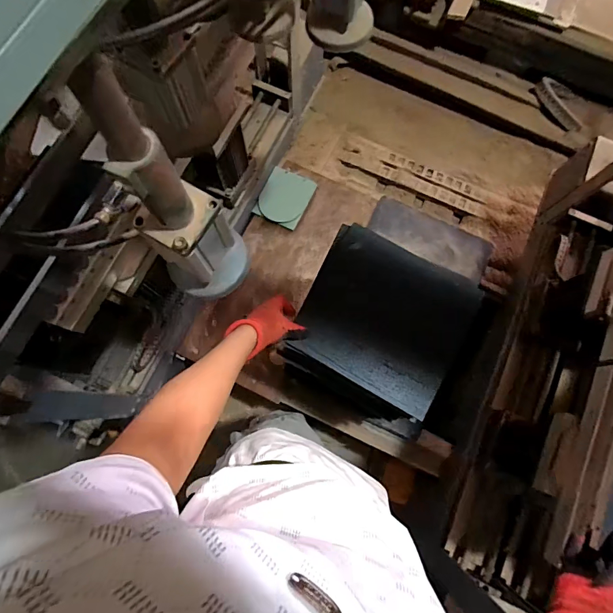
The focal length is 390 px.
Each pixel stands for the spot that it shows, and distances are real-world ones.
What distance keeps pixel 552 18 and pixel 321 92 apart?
89.9 centimetres

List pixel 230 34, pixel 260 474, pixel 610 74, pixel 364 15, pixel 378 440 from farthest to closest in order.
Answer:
1. pixel 610 74
2. pixel 378 440
3. pixel 230 34
4. pixel 364 15
5. pixel 260 474

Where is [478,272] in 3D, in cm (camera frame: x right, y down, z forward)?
(52.0, -10.4, 118.1)

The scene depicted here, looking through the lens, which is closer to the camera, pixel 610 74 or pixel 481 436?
pixel 481 436

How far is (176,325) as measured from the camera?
40.81 inches

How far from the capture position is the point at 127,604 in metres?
0.139

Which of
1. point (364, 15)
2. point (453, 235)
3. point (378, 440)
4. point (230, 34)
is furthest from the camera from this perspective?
point (453, 235)

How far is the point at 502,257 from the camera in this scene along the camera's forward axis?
4.527 ft

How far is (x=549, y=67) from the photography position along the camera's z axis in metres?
1.565

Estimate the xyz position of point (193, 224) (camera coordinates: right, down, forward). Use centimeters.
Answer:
(-10.6, -7.7, 36.4)

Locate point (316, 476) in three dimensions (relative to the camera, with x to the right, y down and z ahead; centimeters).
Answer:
(1.1, 18.5, 42.4)

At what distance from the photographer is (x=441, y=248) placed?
1.210 meters

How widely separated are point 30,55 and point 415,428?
1.094 meters

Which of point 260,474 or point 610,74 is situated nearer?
point 260,474

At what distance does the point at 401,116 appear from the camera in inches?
68.59

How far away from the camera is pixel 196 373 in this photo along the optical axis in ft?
1.520

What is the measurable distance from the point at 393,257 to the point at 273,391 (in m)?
0.564

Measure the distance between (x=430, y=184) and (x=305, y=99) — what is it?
56.4 centimetres

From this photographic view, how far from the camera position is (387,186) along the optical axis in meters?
1.516

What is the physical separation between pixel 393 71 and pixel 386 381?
5.097 feet

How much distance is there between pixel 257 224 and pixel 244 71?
1.367 feet

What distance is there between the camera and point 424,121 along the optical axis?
1722 millimetres

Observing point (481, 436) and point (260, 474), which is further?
point (481, 436)
